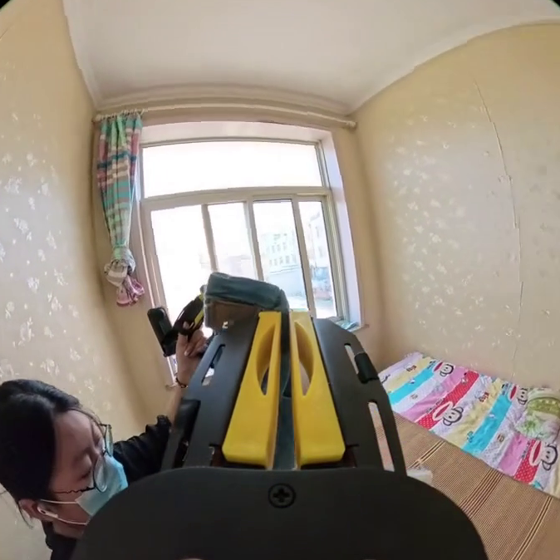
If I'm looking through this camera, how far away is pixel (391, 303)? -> Looks like 205.5 cm.
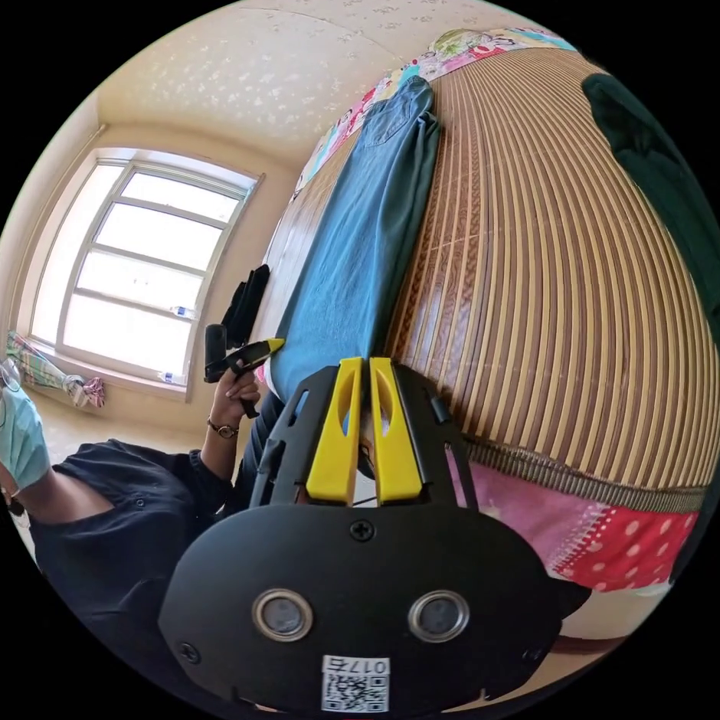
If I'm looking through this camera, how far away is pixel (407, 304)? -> Looks like 14.9 cm.
